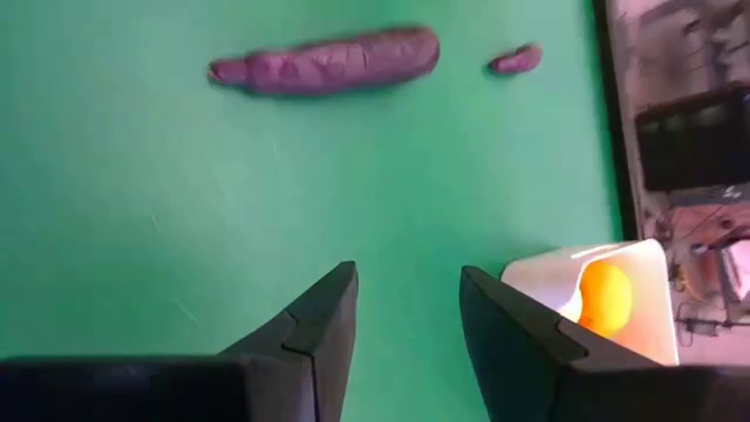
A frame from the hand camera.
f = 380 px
After a horizontal flip of the picture, which one should I tell a viewer is the leftmost, the small eggplant at [517, 62] or the long purple eggplant at [379, 59]?
Answer: the small eggplant
Would pushing the long purple eggplant at [379, 59] to the right, as seen from the camera, move it toward the small eggplant at [517, 62]?
Answer: yes
